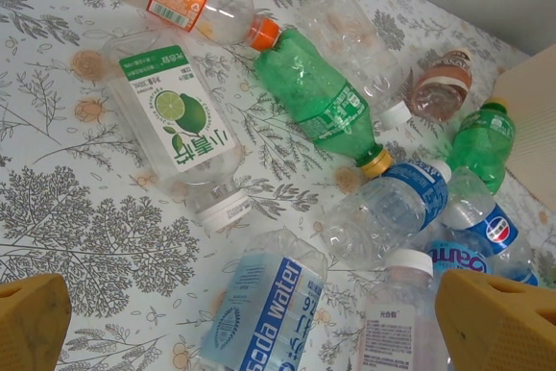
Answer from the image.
For the lime-label bottle at (177, 116), what's the left/right correction for the gripper? Tell me briefly.
Roughly 5.3 cm left.
30 cm forward along the gripper axis — would that still leave it short of the lime-label bottle at (177, 116)? Return a boolean.
false
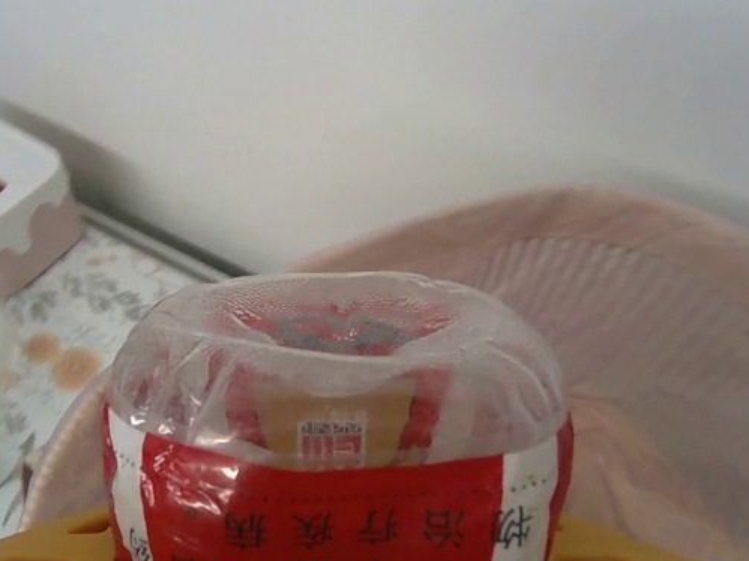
For the red label at (339, 552), what's the left/right correction for the gripper? Tell me briefly.
Roughly 0.2 cm right.
30 cm forward along the gripper axis — would that still leave it short of the beige-pink bin at (685, 327)? Return a boolean.
false
